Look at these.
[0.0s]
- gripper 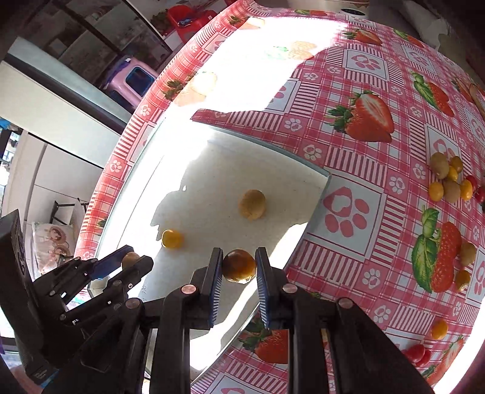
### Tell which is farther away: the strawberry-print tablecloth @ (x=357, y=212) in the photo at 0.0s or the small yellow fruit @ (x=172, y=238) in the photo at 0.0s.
The small yellow fruit.

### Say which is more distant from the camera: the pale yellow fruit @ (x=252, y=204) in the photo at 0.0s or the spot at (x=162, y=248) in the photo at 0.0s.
The spot at (x=162, y=248) in the photo at 0.0s.

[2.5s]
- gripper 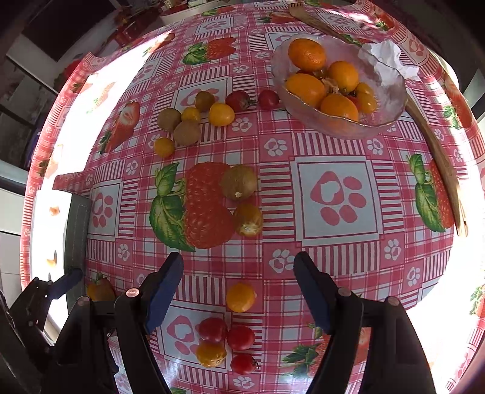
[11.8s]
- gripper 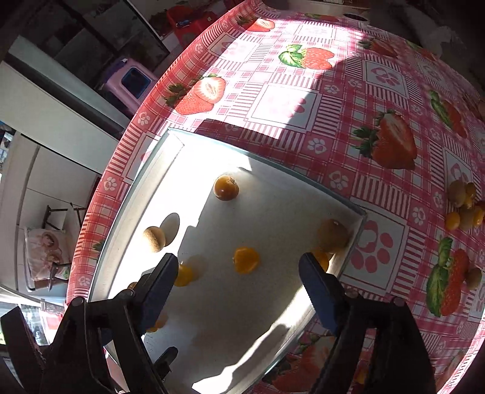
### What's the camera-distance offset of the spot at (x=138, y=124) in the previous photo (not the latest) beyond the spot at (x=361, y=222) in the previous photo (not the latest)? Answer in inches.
~3 inches.

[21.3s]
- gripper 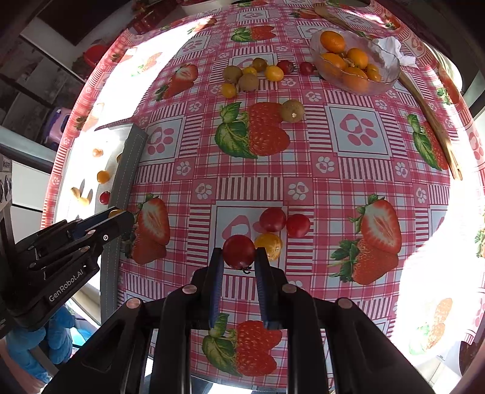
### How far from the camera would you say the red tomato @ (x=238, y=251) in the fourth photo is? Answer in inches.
~4 inches.

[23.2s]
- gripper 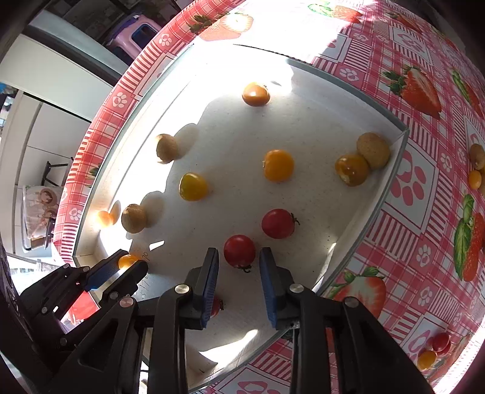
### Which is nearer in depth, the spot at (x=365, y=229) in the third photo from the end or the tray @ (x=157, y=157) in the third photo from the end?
The spot at (x=365, y=229) in the third photo from the end.

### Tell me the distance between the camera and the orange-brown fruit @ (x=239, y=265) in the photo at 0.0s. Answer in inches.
~5 inches.

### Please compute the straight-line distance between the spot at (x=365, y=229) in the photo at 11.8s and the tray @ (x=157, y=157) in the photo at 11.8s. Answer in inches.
~9 inches.

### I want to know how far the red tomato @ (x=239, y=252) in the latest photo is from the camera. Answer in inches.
~5 inches.

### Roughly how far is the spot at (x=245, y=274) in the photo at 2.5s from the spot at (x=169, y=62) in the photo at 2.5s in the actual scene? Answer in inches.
~13 inches.

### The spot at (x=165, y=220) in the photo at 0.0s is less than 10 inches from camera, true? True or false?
True.

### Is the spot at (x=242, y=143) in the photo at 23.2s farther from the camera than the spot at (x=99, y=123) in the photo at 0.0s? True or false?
False.

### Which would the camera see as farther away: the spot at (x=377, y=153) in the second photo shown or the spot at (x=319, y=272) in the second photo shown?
The spot at (x=377, y=153) in the second photo shown.

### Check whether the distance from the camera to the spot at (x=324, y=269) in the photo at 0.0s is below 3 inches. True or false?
False.

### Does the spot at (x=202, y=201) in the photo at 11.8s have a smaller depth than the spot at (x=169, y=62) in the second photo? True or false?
True.

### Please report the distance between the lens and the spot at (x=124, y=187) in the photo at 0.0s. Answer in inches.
~8 inches.

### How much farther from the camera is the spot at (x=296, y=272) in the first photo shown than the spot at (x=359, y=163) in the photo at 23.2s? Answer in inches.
2 inches.

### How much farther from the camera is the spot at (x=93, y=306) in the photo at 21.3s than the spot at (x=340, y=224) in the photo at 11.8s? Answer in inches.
3 inches.

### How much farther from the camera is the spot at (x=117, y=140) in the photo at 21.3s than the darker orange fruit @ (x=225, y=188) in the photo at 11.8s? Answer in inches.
4 inches.

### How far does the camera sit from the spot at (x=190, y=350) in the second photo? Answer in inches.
~5 inches.

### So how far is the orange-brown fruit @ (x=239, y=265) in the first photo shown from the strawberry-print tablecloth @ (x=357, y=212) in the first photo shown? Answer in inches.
~5 inches.

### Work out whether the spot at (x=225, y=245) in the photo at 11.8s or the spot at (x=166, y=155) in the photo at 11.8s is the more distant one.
The spot at (x=166, y=155) in the photo at 11.8s.

